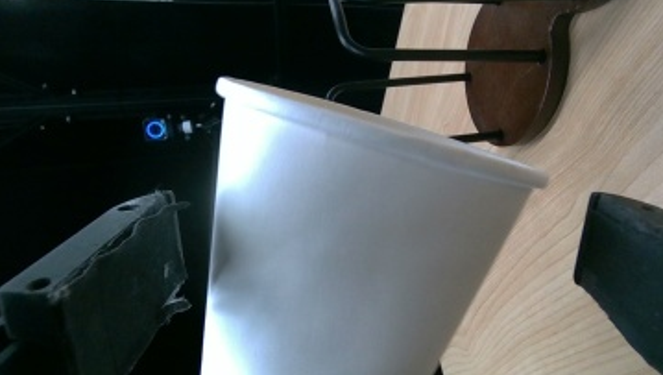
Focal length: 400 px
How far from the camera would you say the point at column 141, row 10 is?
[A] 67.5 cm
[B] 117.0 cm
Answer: [B] 117.0 cm
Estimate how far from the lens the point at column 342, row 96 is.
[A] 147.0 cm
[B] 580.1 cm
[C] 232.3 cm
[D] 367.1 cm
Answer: [A] 147.0 cm
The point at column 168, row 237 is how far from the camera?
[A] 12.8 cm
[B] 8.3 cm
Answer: [B] 8.3 cm
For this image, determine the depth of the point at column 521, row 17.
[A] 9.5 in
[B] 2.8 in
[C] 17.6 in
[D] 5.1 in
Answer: [A] 9.5 in
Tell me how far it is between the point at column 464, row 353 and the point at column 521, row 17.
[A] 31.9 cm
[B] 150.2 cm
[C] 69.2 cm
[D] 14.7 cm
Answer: [A] 31.9 cm
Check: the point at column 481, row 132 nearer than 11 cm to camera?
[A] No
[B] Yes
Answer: [A] No
